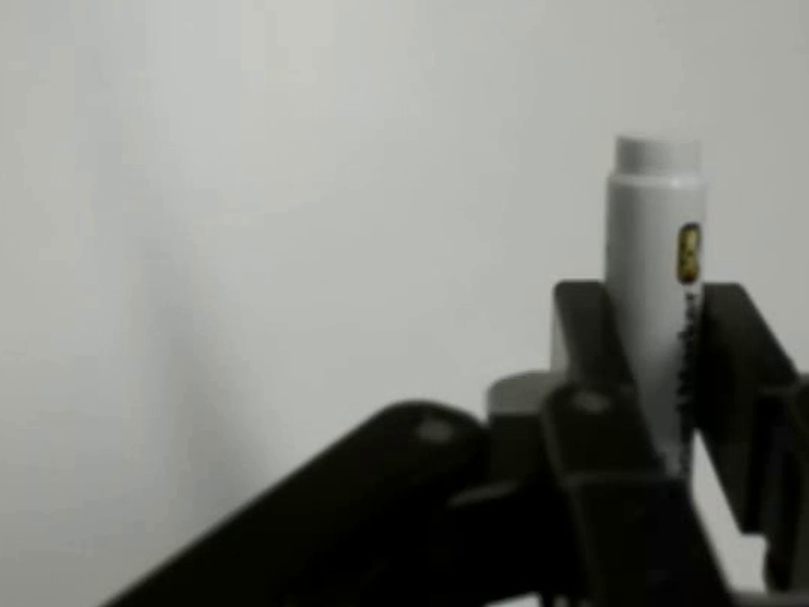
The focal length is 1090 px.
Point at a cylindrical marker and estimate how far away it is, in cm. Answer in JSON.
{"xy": [656, 185], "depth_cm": 15.8}
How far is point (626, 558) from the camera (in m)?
0.093
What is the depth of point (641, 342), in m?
0.158
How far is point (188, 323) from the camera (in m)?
0.309
